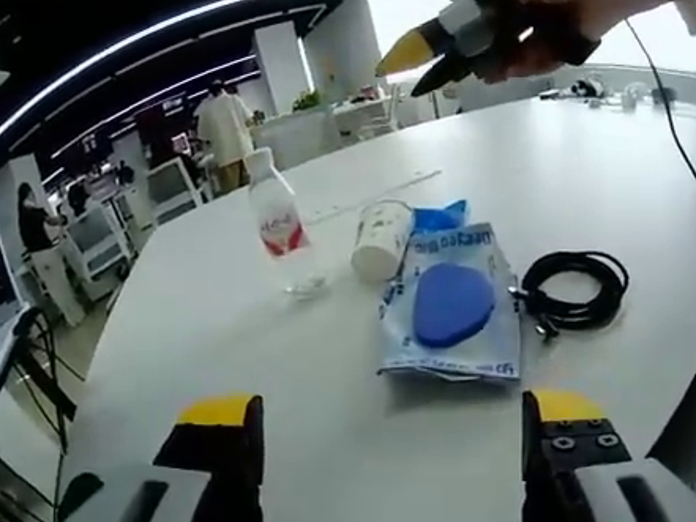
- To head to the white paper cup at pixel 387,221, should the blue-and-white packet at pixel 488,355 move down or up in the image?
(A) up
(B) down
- A
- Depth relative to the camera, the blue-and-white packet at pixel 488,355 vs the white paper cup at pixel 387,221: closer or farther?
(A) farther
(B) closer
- B
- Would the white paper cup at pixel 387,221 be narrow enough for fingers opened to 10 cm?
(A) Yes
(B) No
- A
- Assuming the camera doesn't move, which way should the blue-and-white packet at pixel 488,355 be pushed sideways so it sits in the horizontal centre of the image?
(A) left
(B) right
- A
